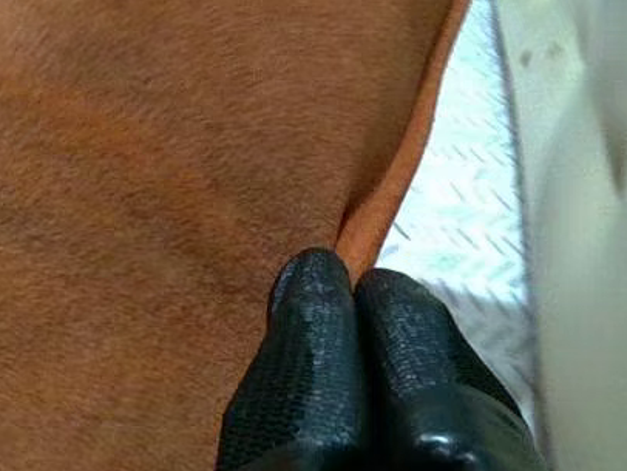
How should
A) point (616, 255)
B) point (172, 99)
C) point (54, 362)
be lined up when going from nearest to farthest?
point (54, 362) → point (172, 99) → point (616, 255)

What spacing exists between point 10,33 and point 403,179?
0.074m

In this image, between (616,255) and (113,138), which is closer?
(113,138)

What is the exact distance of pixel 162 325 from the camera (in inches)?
3.72

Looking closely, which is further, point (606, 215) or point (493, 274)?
point (493, 274)

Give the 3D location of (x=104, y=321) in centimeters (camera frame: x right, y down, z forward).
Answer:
(-3.1, 1.3, 9.1)

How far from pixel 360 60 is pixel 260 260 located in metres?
0.046

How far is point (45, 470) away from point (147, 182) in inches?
1.79

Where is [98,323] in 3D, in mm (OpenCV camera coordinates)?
(-31, 13, 91)

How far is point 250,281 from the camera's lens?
0.103m

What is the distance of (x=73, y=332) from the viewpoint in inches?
3.49

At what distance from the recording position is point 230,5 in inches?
4.53

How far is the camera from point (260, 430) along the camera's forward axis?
6.2 centimetres

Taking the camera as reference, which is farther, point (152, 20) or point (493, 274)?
point (493, 274)

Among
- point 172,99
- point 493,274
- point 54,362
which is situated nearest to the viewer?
point 54,362

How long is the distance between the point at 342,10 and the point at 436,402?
8.6cm

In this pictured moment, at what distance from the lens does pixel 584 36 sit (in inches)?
16.60

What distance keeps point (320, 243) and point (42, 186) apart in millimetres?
45

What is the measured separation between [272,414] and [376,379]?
0.52 inches

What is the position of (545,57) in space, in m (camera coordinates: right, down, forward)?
(0.189, -0.144, 0.508)

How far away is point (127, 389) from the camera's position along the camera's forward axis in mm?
88

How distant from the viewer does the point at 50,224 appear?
0.308ft

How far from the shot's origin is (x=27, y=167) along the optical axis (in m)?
0.096
